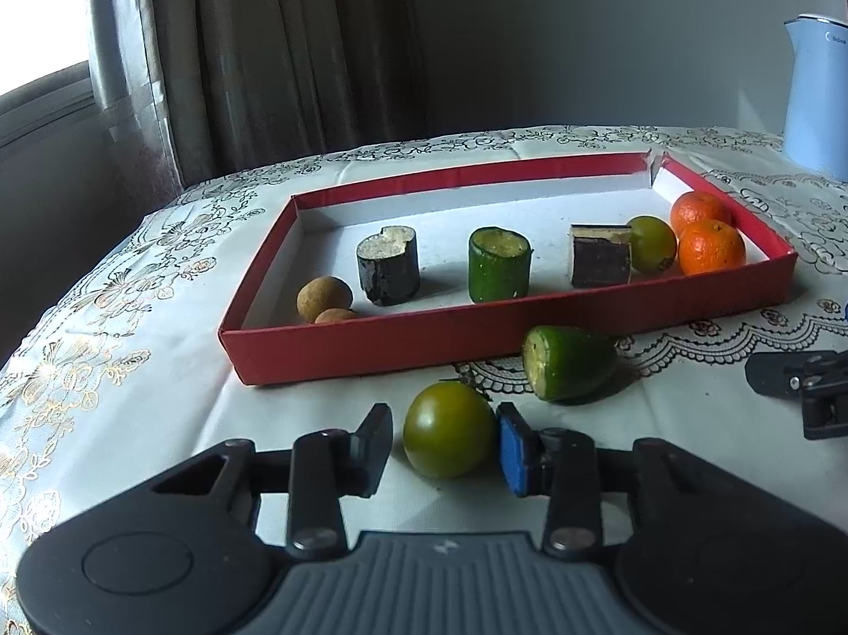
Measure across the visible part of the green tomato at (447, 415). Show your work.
Real span ≈ 3.4 cm
Opposite edges: (446, 380), (451, 479)
Apparent span = √((451 − 446)² + (479 − 380)²) = 99 px
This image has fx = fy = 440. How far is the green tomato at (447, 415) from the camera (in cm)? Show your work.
Depth = focal length × real span ÷ apparent span = 440 × 3.4 ÷ 99 = 15.1 cm
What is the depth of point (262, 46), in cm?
66.1
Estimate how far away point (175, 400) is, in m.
0.197
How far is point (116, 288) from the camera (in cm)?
32.1
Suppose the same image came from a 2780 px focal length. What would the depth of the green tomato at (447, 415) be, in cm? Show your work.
Depth = focal length × real span ÷ apparent span = 2780 × 3.4 ÷ 99 = 95.5 cm
